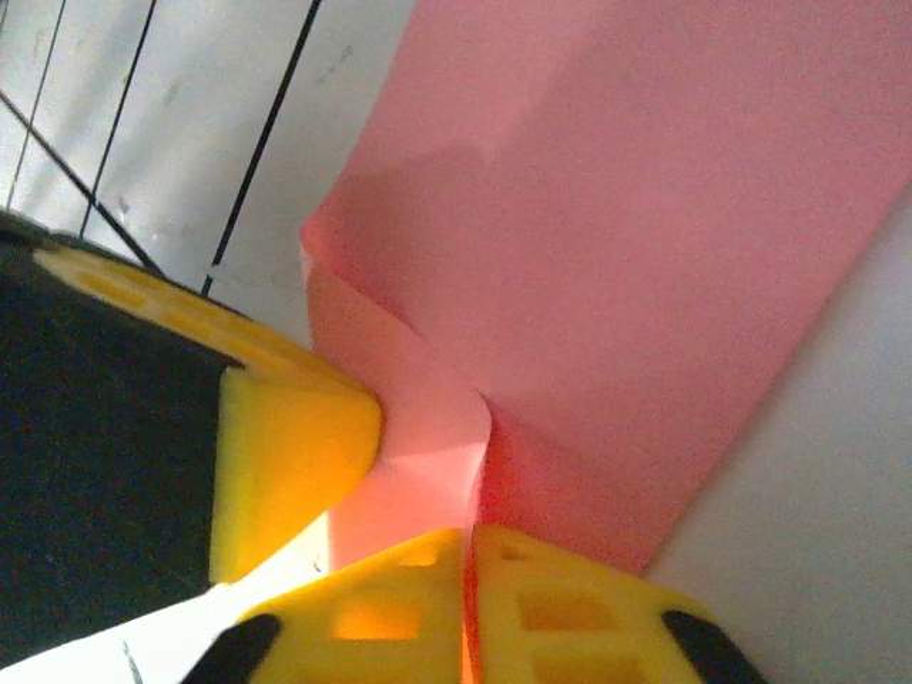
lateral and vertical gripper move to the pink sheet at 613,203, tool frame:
right: 2.3 centimetres, up: 5.3 centimetres
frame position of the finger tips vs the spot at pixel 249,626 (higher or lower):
higher
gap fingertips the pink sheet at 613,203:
6.2 centimetres
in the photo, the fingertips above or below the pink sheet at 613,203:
below
